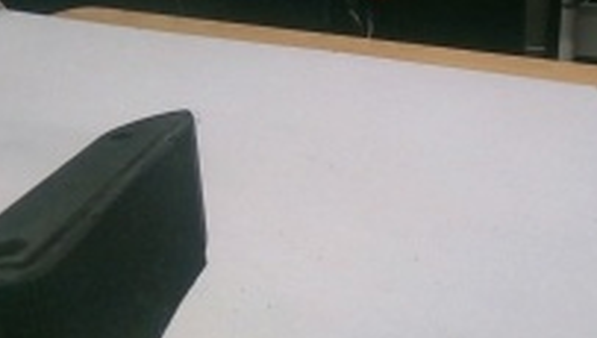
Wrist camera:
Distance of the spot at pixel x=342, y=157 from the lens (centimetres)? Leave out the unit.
34.4
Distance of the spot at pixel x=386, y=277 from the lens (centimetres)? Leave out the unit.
25.4
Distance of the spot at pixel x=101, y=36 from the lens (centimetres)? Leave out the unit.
57.7
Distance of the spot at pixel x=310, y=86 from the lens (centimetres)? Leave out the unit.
44.0
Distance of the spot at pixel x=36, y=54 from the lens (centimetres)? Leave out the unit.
54.3
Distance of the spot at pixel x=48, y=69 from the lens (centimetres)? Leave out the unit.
51.1
